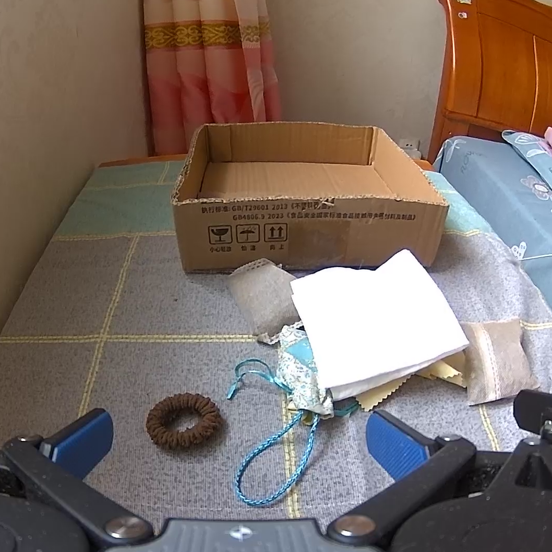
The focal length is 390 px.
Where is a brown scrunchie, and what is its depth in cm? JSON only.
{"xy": [165, 411], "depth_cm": 24.5}
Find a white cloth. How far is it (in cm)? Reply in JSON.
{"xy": [399, 324], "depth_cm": 25.6}
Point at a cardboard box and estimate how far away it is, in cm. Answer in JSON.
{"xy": [237, 214], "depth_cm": 31.3}
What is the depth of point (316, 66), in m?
1.08
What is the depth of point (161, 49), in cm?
73.3
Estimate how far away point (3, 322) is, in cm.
34.0
